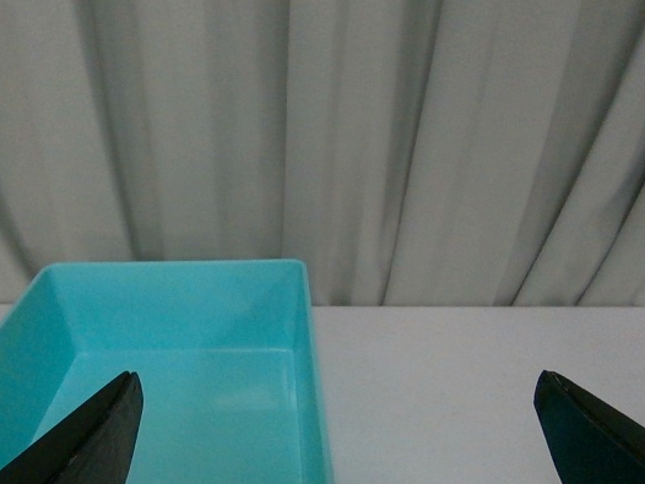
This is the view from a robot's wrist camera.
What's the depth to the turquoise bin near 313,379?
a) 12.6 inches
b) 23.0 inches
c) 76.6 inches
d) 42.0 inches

a

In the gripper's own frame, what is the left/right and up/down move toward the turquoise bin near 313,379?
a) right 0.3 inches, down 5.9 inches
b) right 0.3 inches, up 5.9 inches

a

